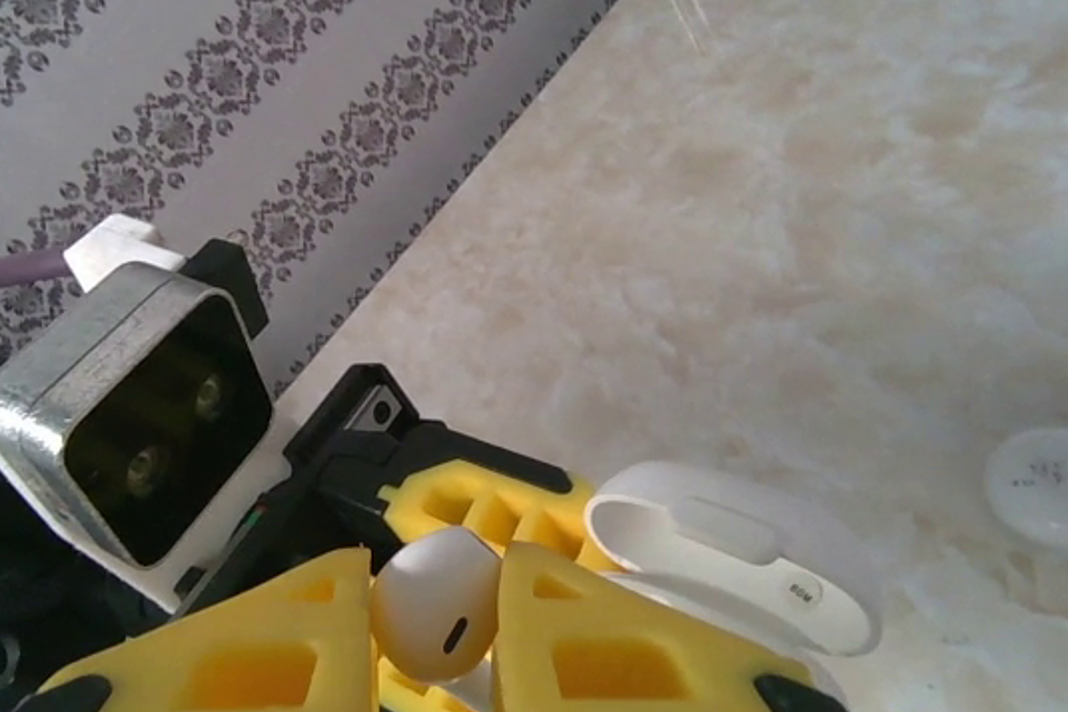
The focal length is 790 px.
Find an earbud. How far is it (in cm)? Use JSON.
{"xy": [434, 601], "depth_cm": 8.1}
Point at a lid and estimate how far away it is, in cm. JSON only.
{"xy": [721, 545], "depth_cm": 11.6}
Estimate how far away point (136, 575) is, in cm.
15.6
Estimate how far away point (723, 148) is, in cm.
55.6
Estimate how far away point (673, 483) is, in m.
0.124
